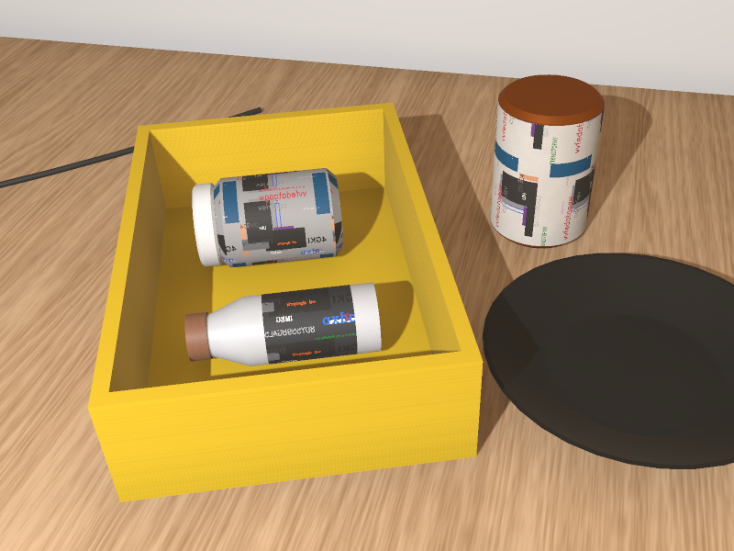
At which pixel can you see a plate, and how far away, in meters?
(620,357), 0.532 meters

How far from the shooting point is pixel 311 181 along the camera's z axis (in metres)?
0.592

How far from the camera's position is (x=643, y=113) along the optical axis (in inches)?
31.40

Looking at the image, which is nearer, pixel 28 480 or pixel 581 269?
pixel 28 480

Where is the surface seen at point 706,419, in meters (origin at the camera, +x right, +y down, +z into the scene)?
(0.198, 0.084, 0.490)

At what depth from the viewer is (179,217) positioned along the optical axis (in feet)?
2.228

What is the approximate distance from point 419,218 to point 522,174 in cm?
10.3

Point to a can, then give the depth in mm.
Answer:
[545, 159], 582 mm

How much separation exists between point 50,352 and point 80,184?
0.714ft

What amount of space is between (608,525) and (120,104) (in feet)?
2.087

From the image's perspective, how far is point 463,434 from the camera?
0.466 metres

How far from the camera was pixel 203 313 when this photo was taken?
1.726 ft

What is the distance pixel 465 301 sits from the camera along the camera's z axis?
58.7 cm

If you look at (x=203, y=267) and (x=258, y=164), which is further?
(x=258, y=164)

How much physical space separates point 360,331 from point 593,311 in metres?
0.164

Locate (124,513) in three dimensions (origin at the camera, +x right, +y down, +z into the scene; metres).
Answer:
(-0.132, 0.129, 0.456)

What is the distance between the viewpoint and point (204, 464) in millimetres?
453

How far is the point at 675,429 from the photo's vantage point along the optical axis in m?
0.484

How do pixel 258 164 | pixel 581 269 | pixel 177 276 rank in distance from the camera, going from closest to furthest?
pixel 581 269
pixel 177 276
pixel 258 164
